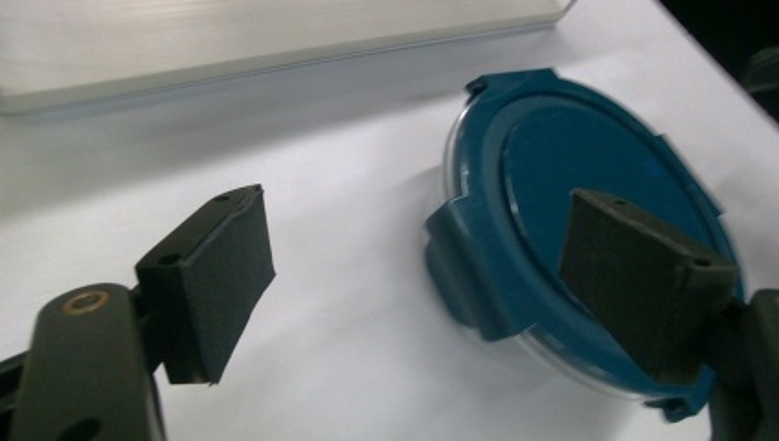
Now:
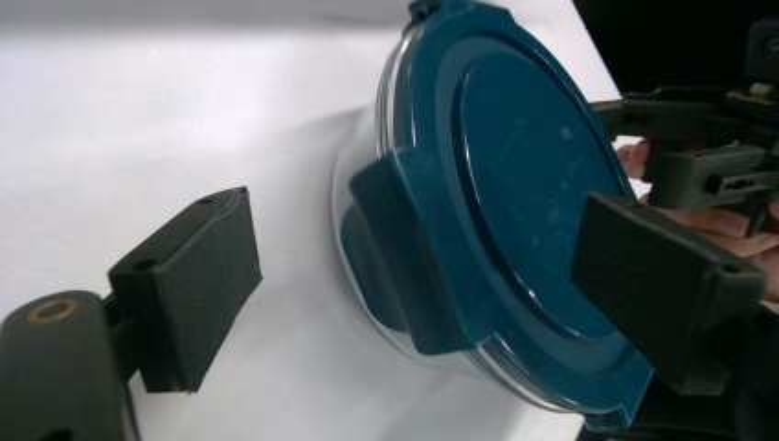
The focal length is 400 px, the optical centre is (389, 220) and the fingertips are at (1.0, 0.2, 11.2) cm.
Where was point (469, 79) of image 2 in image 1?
[514, 134]
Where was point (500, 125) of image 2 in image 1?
[546, 169]
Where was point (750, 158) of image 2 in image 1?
out of view
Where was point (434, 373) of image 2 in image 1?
[526, 374]
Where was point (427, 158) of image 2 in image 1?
[476, 202]
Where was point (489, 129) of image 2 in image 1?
[535, 173]
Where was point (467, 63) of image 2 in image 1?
[512, 122]
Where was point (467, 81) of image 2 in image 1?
[512, 136]
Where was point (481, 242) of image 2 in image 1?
[531, 260]
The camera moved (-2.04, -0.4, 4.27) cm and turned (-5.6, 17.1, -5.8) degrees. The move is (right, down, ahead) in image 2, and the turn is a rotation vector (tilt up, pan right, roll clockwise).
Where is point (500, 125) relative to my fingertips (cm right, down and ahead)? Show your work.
In image 1: (546, 169)
Lens distortion: small
Without the rotation = (546, 169) rotated by (5.6, -17.1, 5.8) degrees = (427, 143)
Parallax in x = 427 - 500 = -73 px
Pixels from centre = 427 - 389 = 38 px
Depth = (focal length * move right - pixels from centre * move ahead) / parallax = (400 * (-2.04) - 38 * 4.27) / (-73) = (-816 - 162.26) / (-73) = -978.26 / (-73) = 13.4 cm
Right of the camera = (x - centre x) * depth / focal length = (500 - 389) * 13.4 / 400 = 3.7 cm
Down from the camera = (y - centre y) * depth / focal length = (125 - 220) * 13.4 / 400 = -3.2 cm
Offset = (right, down, depth) - fingertips = (3.7, -3.2, 13.4) - (1.0, 0.2, 11.2) = (2.7, -3.4, 2.2) cm
Between the fingers? no
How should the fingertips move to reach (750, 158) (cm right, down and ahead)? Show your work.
In image 1: out of view, so can't triangulate
Depth by eye: about 16.3 cm
Right of the camera: about 14.9 cm
Down from the camera: about -2.6 cm
Offset = (right, down, depth) - fingertips = (14.9, -2.6, 16.3) - (1.0, 0.2, 11.2) = (13.9, -2.8, 5.1) cm
Between the fingers? no
